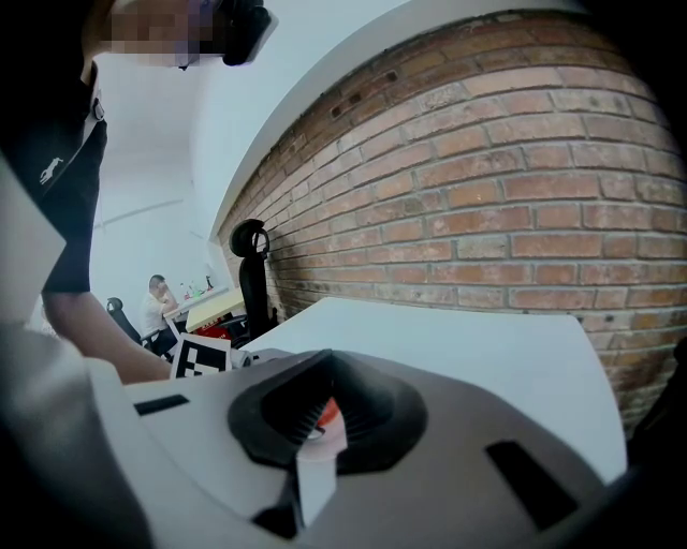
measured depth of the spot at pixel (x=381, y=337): 35.9 centimeters
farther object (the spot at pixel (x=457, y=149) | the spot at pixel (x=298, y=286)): the spot at pixel (x=298, y=286)
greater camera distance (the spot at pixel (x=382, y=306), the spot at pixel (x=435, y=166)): the spot at pixel (x=382, y=306)
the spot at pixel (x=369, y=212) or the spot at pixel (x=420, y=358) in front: the spot at pixel (x=420, y=358)
